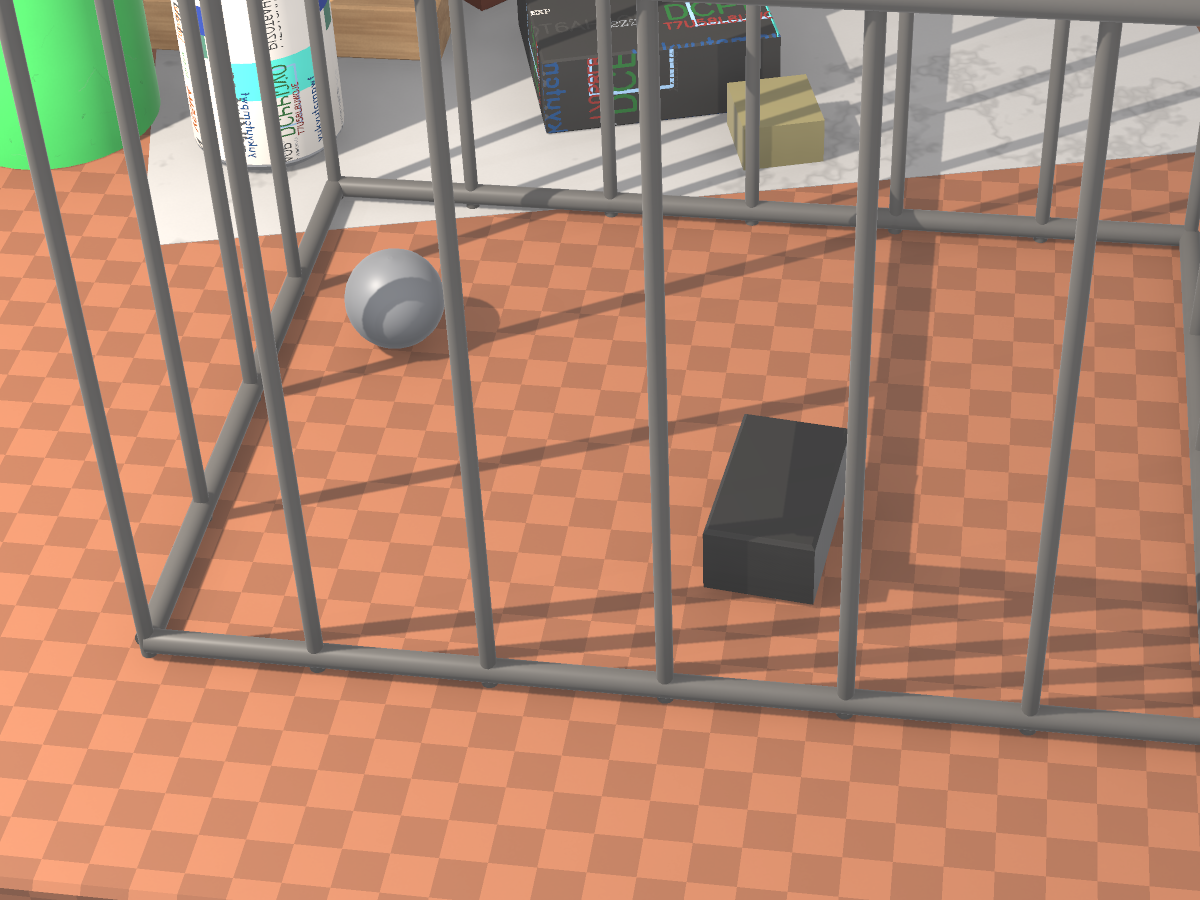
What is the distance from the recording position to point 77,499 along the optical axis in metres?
0.702

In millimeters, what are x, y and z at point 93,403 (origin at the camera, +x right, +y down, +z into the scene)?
(-126, -12, 592)

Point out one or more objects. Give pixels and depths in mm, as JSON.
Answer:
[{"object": "ball", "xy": [394, 298], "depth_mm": 729}]

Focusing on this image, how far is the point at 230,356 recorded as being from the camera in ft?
2.464

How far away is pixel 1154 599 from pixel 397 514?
21.5 centimetres

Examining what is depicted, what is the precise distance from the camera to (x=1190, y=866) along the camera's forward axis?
0.584 meters

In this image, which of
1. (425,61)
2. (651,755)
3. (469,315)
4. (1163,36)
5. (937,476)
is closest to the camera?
(425,61)

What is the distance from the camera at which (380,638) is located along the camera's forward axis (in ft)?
2.145

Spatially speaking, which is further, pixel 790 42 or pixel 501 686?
pixel 790 42

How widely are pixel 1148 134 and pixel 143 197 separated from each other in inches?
14.75

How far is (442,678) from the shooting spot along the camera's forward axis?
0.637m

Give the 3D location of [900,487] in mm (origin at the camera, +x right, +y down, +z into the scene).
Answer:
(87, 11, 693)

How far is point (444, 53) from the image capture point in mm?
883

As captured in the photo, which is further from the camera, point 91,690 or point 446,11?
point 446,11

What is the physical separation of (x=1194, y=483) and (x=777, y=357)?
0.443 ft

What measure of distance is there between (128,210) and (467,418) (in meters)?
0.280

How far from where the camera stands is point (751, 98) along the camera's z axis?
761mm

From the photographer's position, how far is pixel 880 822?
0.598 metres
